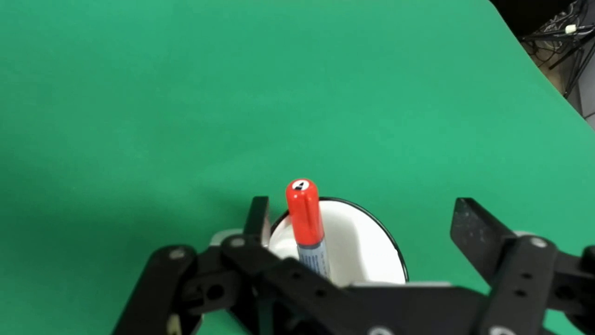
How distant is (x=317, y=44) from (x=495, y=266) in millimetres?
313

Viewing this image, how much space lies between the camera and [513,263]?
0.10 m

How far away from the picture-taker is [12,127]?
9.20 inches

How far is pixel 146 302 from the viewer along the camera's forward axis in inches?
3.42

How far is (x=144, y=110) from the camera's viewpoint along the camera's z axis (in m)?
0.27

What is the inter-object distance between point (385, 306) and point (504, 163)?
0.41 meters

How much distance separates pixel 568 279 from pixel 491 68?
1.536 ft

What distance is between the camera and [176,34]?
1.034 ft

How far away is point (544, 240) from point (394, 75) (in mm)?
326

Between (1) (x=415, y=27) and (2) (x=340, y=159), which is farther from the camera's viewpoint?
(1) (x=415, y=27)

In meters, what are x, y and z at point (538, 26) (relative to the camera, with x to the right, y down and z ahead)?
(1.444, -0.861, 2.062)

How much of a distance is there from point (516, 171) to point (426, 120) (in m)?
0.14

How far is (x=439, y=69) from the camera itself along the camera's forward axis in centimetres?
44.8

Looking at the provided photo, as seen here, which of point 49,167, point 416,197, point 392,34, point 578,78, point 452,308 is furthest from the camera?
point 578,78

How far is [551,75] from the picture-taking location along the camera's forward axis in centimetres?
226.2

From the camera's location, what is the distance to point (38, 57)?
0.851ft

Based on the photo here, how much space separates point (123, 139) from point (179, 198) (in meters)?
0.06

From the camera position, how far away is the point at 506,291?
0.278 feet

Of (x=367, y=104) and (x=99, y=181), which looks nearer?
(x=99, y=181)

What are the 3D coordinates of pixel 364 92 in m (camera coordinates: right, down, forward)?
(0.072, -0.086, 0.379)

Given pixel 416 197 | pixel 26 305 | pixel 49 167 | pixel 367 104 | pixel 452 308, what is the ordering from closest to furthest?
1. pixel 452 308
2. pixel 26 305
3. pixel 49 167
4. pixel 416 197
5. pixel 367 104

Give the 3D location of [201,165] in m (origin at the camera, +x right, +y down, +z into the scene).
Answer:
(-0.078, -0.003, 0.274)

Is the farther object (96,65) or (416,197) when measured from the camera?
(416,197)
